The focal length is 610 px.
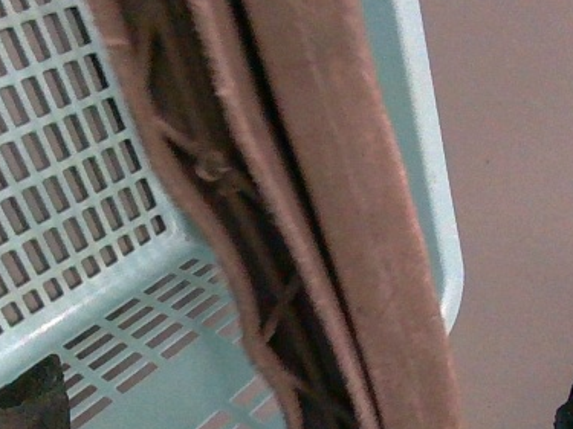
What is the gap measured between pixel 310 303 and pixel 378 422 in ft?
0.07

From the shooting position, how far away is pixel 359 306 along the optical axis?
76mm

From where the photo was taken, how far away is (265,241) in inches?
2.99

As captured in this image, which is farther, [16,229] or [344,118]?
[16,229]

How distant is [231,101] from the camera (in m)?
0.07

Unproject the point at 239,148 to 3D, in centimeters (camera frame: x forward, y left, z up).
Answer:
(7.1, 0.5, 0.7)

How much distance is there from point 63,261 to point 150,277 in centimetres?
5.7

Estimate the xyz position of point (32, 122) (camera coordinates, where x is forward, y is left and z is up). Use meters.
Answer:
(0.339, 0.142, 0.051)

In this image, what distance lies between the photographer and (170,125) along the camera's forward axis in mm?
71

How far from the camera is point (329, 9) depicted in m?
0.07

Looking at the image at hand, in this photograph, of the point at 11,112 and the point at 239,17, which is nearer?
the point at 239,17

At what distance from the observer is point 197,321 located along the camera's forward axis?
13.56 inches

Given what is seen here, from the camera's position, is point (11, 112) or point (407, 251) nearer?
point (407, 251)

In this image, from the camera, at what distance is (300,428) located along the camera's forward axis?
0.09m

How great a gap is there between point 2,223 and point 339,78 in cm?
30.9

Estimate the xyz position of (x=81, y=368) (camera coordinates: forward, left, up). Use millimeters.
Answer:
(327, 113, -85)

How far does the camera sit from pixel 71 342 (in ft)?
1.14

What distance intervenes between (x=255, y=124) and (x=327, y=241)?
0.02 m

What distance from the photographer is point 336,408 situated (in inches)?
3.28

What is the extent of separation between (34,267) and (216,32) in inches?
12.54
